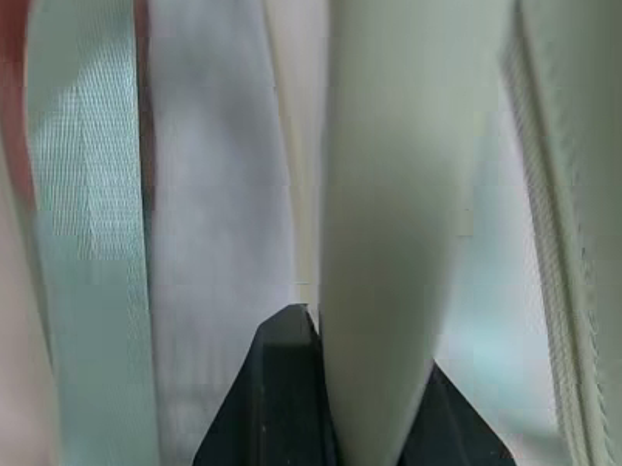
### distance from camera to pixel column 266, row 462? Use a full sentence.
Pixel column 266, row 462 has a depth from the camera of 2.3 in.

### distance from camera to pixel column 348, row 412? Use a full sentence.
Pixel column 348, row 412 has a depth from the camera of 2.6 in.

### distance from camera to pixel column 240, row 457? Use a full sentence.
Pixel column 240, row 457 has a depth from the camera of 2.5 in.

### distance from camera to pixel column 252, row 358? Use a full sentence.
Pixel column 252, row 358 has a depth from the camera of 2.8 in.

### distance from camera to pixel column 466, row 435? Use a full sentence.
Pixel column 466, row 435 has a depth from the camera of 2.6 in.

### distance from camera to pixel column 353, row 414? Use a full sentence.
Pixel column 353, row 414 has a depth from the camera of 2.6 in.

